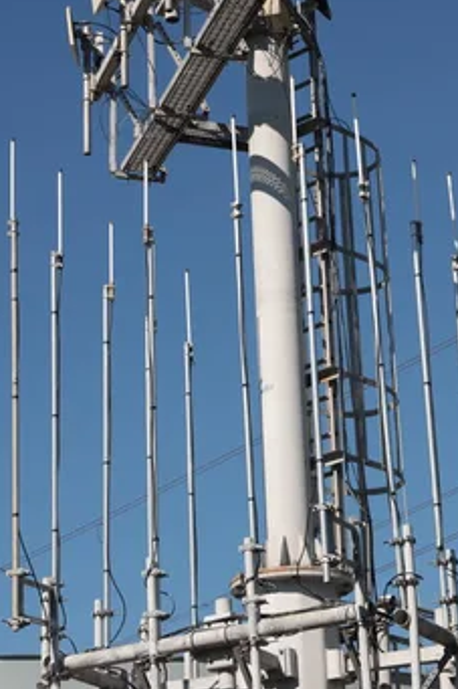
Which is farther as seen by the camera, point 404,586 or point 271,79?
point 271,79

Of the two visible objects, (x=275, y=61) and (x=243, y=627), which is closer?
(x=243, y=627)

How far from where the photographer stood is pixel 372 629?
66.4 feet

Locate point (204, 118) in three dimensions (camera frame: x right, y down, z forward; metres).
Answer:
(-0.36, -3.34, 26.40)

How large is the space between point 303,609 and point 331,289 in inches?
191

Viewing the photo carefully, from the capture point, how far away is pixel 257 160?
24980 mm

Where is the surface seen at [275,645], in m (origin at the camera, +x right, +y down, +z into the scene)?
(0.59, 3.82, 22.97)

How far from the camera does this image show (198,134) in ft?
86.3

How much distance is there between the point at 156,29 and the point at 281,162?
11.6ft

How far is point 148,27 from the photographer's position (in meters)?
27.0

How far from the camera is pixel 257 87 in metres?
25.2

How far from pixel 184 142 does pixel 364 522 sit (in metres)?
6.49

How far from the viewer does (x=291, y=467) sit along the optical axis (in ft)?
77.6

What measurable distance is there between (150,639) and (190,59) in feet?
27.6

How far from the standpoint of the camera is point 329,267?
25.0 m

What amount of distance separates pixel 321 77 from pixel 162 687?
9.18m

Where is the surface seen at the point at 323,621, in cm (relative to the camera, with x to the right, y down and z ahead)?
(106, 309, 2020)

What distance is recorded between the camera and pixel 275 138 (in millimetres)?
25012

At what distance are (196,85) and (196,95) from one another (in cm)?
25

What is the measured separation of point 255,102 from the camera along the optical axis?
82.8ft

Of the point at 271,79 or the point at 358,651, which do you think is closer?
the point at 358,651
